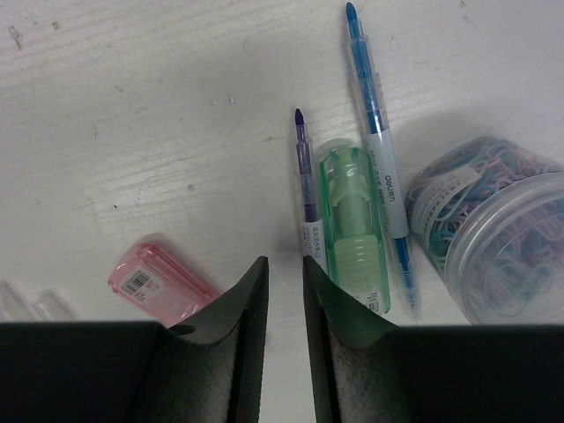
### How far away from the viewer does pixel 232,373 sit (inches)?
~1.9 inches

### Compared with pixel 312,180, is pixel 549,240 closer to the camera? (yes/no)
yes

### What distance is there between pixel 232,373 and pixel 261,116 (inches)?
~4.2 inches

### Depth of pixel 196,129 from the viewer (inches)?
~5.4 inches

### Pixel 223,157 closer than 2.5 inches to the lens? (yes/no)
no

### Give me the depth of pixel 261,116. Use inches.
~5.3 inches

